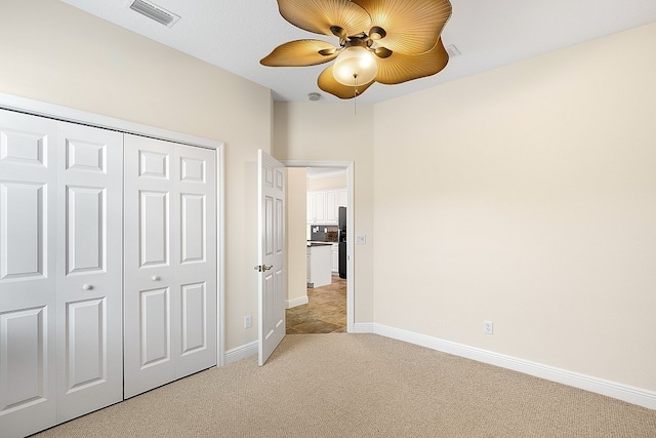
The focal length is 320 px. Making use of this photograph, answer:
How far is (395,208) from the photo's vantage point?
375cm

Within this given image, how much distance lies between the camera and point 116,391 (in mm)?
2357

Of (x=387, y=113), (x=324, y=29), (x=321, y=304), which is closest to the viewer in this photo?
(x=324, y=29)

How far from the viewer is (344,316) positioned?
4.63 metres

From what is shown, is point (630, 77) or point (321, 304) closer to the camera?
point (630, 77)

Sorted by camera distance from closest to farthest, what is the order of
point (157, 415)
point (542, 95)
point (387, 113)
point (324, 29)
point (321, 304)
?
point (324, 29)
point (157, 415)
point (542, 95)
point (387, 113)
point (321, 304)

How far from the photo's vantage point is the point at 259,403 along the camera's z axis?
7.80ft

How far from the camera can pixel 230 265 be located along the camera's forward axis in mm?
3105

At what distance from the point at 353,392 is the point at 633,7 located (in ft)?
11.1

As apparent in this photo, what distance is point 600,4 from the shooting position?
2.12m

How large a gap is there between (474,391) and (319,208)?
6681 millimetres

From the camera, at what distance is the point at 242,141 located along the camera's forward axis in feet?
10.6

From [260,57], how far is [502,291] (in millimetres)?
3073

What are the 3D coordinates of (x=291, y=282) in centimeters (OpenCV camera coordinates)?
(-58, 102, 512)

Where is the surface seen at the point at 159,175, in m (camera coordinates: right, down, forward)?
(-1.37, -0.35, 2.60)

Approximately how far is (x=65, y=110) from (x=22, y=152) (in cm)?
37

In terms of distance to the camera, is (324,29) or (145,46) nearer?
(324,29)

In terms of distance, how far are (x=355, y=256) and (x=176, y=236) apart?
2.04 metres

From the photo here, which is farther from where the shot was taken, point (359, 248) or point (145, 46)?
point (359, 248)

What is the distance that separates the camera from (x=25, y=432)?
6.47ft

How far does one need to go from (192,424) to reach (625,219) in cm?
346

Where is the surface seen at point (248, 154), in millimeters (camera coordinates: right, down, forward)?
(-814, -662, 3277)

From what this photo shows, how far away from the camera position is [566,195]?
267 centimetres
